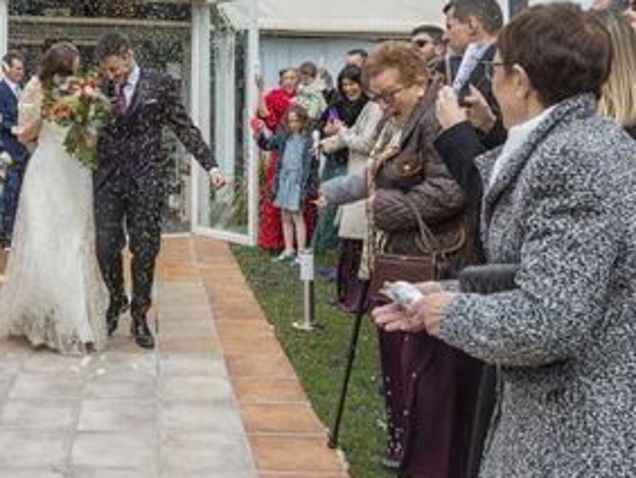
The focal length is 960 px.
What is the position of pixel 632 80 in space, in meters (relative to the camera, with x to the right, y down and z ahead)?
(0.93, -0.48, 3.04)

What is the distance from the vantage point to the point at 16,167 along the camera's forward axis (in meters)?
8.97

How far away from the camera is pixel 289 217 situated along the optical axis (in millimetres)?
9852

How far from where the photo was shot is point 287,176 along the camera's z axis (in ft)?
30.8

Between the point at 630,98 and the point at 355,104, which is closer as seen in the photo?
the point at 630,98

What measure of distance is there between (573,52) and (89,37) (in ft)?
32.7

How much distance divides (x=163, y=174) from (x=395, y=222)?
2742 mm

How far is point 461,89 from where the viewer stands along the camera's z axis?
4582mm

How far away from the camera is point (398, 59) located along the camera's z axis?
4.38 metres

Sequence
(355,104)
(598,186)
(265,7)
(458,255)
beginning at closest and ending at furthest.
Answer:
(598,186)
(458,255)
(355,104)
(265,7)

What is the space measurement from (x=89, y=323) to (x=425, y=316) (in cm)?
456

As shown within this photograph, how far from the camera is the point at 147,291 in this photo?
263 inches

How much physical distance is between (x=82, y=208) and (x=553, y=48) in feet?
15.5

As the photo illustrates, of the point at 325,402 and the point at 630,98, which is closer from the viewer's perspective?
the point at 630,98

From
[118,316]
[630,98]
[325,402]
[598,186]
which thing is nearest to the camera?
[598,186]

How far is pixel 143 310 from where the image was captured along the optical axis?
674 cm

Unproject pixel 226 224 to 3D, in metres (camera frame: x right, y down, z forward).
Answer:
(-1.10, -0.18, 11.58)

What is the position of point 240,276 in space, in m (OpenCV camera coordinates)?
(-0.76, 0.35, 9.30)

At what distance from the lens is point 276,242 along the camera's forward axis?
10.7 metres

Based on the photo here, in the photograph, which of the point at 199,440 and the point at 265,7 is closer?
the point at 199,440

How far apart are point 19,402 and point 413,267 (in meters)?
2.47

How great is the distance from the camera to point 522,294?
2080mm

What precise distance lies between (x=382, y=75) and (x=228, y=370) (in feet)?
8.48
